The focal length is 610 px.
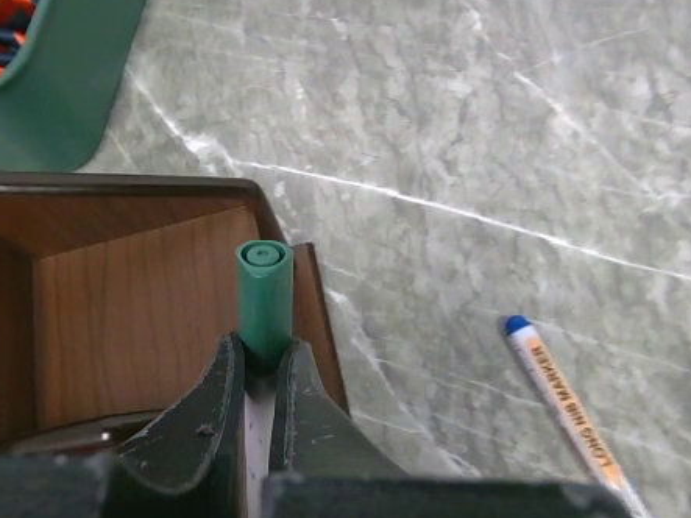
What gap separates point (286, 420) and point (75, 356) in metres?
0.128

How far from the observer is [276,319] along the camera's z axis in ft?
0.432

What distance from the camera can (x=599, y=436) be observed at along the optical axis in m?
0.252

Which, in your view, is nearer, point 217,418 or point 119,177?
point 217,418

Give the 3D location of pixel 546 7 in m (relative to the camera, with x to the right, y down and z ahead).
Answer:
(0.106, -0.133, 0.336)

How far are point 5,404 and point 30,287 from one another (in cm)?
4.5

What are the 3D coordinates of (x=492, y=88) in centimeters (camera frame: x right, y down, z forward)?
(7.4, -8.7, 32.0)

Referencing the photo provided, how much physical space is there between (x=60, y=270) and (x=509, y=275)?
188 mm

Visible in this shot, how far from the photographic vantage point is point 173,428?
87mm

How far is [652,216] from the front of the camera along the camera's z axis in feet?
0.934

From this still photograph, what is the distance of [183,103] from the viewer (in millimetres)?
338

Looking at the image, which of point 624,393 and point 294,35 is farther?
point 294,35

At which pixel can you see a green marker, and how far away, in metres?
(261, 294), 0.127 metres

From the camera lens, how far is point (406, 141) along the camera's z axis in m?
0.313

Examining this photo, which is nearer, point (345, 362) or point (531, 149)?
point (345, 362)

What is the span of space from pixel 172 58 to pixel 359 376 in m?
0.215

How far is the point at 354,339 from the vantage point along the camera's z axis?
0.277 metres

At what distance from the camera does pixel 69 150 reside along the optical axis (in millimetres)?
311
